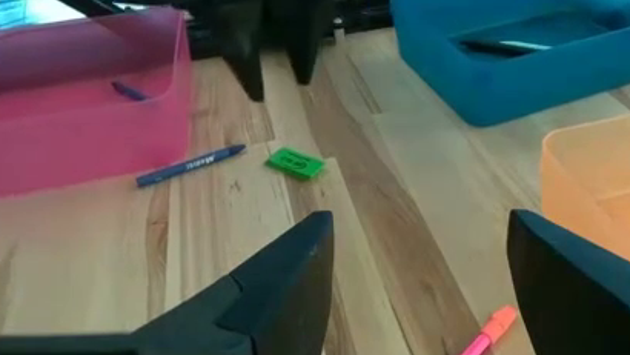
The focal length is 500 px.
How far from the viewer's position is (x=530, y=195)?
354 millimetres

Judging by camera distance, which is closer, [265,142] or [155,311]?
[155,311]

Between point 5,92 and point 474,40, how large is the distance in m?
0.499

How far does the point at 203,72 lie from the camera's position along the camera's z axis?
1.806ft

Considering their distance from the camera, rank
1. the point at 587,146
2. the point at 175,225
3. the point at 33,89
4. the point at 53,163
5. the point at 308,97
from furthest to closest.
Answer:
the point at 33,89 → the point at 308,97 → the point at 53,163 → the point at 175,225 → the point at 587,146

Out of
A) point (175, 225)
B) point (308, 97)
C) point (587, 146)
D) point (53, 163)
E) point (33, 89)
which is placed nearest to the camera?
point (587, 146)

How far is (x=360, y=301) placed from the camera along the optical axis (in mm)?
307

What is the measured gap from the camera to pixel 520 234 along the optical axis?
0.308 ft

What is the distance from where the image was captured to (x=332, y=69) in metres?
0.528

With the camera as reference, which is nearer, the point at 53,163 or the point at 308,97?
the point at 53,163

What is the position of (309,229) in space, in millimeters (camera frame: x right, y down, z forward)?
(-1, 10, 96)

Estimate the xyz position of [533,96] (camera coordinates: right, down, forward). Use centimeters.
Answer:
(19.2, -7.1, 41.3)

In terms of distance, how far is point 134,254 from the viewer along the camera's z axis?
362 mm

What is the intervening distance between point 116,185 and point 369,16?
34.6cm

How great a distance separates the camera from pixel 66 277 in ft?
1.159

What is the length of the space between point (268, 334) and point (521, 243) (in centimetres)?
5.3

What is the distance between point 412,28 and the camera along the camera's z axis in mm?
479

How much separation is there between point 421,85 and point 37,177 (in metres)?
0.341

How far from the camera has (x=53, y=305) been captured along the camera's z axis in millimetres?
338

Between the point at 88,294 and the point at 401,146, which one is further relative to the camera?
the point at 401,146

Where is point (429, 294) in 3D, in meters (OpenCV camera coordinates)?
(0.071, 0.071, 0.304)

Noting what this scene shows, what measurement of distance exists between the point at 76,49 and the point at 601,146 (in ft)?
1.645

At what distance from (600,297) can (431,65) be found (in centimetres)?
41.8
